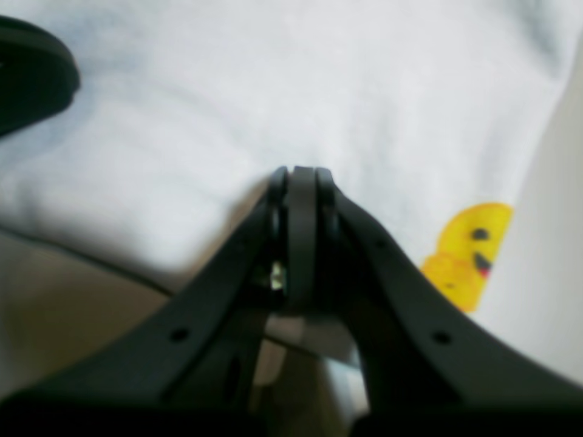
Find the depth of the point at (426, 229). Somewhere near 123 mm.
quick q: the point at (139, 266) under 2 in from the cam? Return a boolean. False
